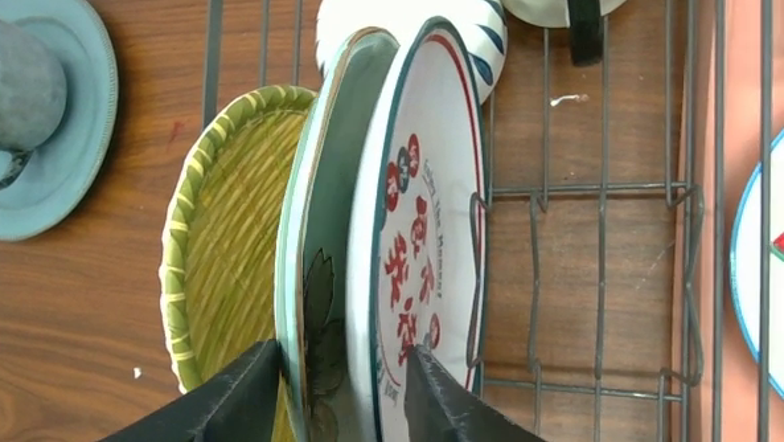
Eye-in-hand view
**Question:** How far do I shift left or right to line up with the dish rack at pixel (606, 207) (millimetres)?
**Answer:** I'd say 145mm right.

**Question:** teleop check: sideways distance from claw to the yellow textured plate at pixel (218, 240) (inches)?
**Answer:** For the yellow textured plate at pixel (218, 240): 1.9in left.

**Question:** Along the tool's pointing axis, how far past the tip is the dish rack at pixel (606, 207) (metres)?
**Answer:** It's 0.142m.

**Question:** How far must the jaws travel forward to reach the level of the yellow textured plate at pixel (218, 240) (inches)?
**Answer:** 2.4in ahead.

